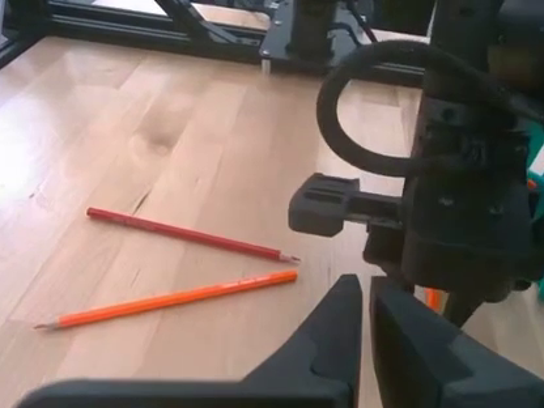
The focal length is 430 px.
Aligning the fingers with the pencil at (100,314), as seen in the wrist camera, takes a vertical move of 9.1 cm down.
The estimated depth of the pencil at (100,314) from the camera is 27.9 cm.
I need to move sideways to line up with the pencil at (100,314), and the move is 15.5 cm to the left.
